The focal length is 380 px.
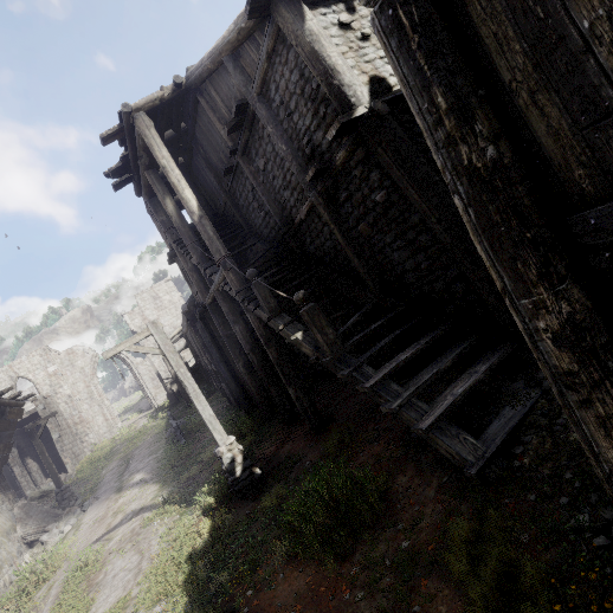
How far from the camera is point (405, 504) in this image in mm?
5608

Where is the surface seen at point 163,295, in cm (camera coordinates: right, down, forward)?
(-1522, -132, 3919)

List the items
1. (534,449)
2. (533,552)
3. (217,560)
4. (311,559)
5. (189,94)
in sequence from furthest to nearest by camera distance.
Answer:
(189,94), (217,560), (311,559), (534,449), (533,552)

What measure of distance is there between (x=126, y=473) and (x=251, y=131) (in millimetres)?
17866

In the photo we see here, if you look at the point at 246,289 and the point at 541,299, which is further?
the point at 246,289

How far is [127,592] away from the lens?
788cm

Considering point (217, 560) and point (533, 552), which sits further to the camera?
point (217, 560)

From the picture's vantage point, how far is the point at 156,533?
10.0m

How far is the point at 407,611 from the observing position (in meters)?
4.14

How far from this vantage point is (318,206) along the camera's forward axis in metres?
8.57

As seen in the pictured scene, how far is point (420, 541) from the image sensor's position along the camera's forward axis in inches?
193

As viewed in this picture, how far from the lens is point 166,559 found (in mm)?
8263

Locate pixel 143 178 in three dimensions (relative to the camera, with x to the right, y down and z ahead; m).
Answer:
(-5.86, -4.63, 12.89)

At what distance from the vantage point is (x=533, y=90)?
236 centimetres

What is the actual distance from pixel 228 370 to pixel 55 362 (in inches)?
1047

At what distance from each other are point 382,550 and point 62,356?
38.3 meters

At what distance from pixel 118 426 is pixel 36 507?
19120 millimetres

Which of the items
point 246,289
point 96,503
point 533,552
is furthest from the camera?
point 96,503

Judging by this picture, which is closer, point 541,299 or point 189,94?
point 541,299

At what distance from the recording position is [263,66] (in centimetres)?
783

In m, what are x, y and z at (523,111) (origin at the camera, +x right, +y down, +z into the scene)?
(1.40, -1.28, 2.47)

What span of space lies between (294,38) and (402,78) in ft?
16.8

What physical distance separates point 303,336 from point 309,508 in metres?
3.12
